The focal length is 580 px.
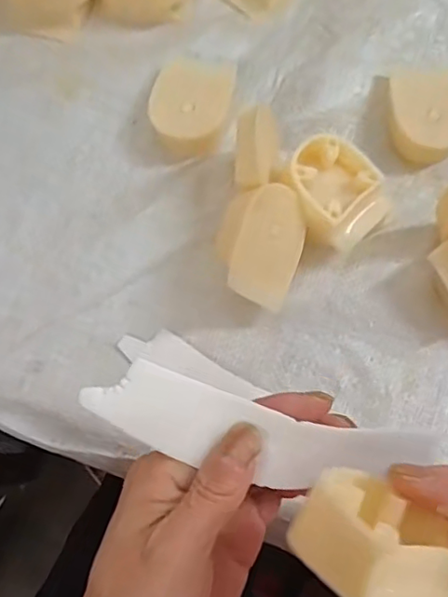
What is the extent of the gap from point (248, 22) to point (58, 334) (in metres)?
0.250

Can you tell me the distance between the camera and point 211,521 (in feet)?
0.658

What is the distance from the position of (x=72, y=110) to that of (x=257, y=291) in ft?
0.611

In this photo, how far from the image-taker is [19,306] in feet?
1.161

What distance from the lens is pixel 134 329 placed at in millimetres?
347

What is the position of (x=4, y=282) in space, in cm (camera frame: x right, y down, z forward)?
(-13.2, -0.8, 35.9)

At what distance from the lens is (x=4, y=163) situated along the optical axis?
1.279ft

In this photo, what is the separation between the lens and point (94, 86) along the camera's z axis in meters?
0.409

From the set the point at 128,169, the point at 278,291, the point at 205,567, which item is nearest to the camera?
the point at 205,567

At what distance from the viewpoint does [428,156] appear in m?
0.380

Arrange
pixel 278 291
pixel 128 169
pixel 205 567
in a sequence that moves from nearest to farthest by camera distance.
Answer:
1. pixel 205 567
2. pixel 278 291
3. pixel 128 169

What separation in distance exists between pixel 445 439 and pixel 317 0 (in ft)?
0.997

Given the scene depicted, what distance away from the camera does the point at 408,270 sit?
0.356 m

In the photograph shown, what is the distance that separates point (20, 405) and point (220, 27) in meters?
0.285

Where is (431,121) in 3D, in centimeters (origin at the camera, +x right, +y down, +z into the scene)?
(12.9, -10.8, 37.2)

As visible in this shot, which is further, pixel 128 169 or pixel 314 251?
pixel 128 169

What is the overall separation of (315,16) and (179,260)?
0.196m

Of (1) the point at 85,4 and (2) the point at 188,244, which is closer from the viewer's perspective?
(2) the point at 188,244

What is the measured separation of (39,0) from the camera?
416 mm

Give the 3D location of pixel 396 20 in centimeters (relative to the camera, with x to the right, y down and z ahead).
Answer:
(11.2, -17.8, 39.7)

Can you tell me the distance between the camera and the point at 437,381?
13.15 inches

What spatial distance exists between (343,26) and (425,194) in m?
0.126

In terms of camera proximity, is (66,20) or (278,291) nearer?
(278,291)
